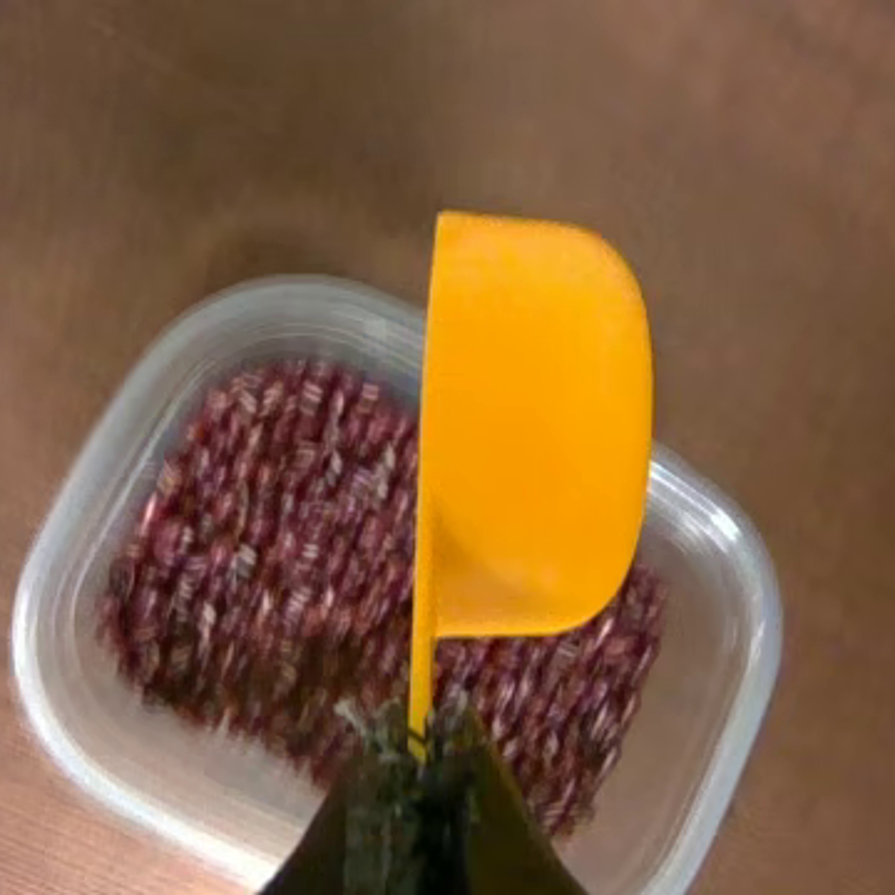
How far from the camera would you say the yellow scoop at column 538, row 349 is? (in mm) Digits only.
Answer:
102
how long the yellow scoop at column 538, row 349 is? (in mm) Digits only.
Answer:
56
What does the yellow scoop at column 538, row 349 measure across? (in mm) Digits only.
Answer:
29
